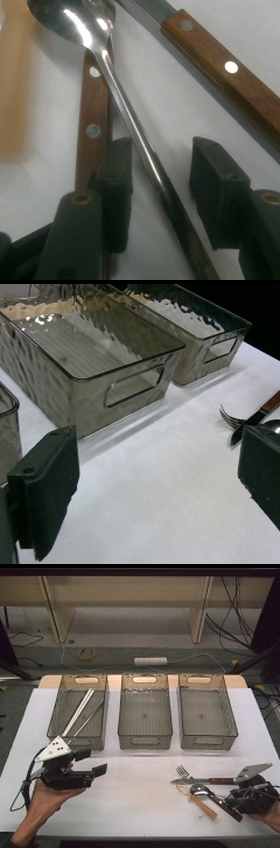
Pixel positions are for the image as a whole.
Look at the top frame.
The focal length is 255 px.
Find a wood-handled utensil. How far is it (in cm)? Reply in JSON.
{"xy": [92, 111], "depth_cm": 10.7}
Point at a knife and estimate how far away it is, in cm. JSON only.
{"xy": [247, 95], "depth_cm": 10.6}
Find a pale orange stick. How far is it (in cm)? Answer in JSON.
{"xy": [1, 98], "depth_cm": 10.3}
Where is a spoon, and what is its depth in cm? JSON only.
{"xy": [126, 105], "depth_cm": 11.0}
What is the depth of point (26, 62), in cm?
11.5
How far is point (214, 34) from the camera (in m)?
0.12
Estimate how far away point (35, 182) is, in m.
0.11
